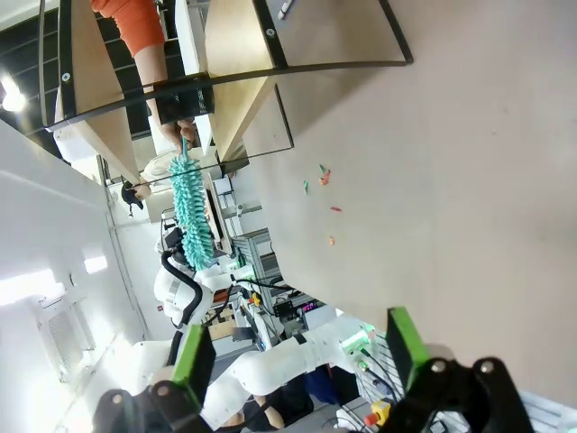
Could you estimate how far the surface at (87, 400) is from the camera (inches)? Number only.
93.5

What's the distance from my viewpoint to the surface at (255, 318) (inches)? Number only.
103.3

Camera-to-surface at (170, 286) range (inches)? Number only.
34.2

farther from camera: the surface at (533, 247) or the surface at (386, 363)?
surface at (386, 363)

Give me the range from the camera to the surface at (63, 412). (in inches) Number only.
74.2

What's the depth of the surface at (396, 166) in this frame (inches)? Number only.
15.1

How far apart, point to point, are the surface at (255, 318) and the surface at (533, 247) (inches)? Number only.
101.2

